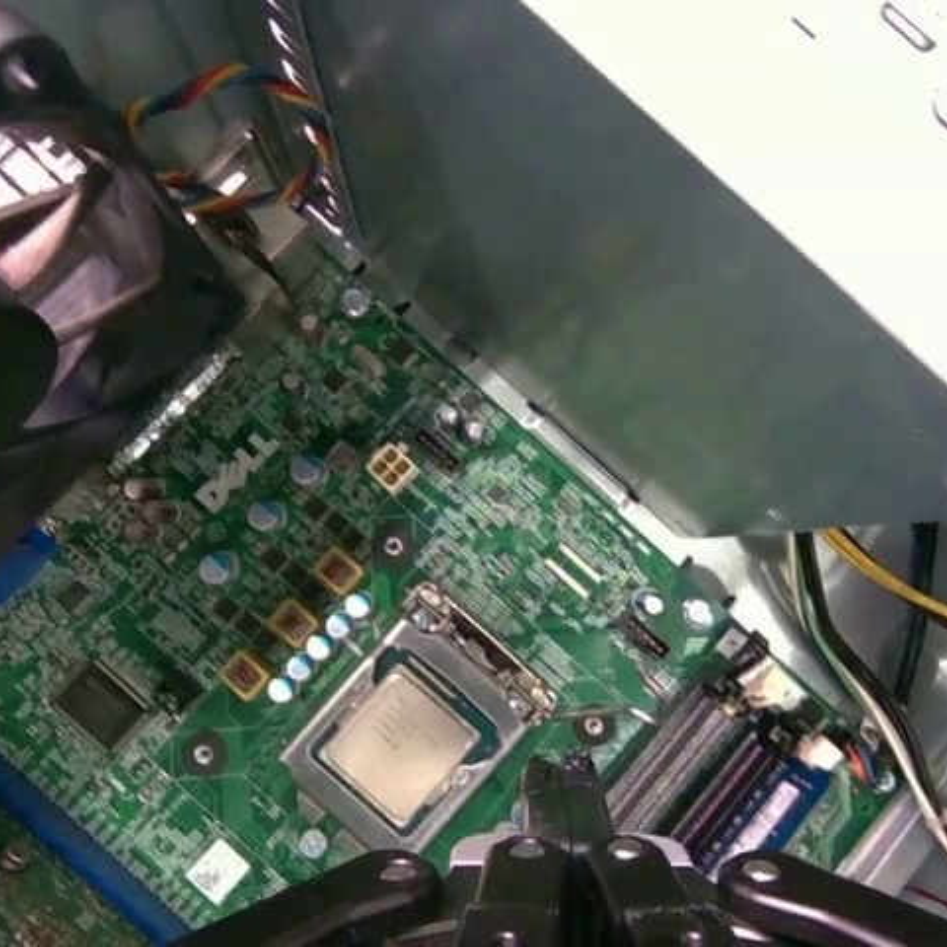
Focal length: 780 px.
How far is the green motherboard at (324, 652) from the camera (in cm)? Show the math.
Physical span: about 16.0 cm
Edge pixels: (127, 869), (525, 432)
Apparent span = sqrt((525 - 127)^2 + (869 - 432)^2) = 591 px
Distance from the camera = focal length * physical span / apparent span = 780 * 16.0 / 591 = 21.1 cm
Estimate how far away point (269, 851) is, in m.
0.208
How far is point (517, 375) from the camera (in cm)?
22.3
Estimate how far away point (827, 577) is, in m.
0.239
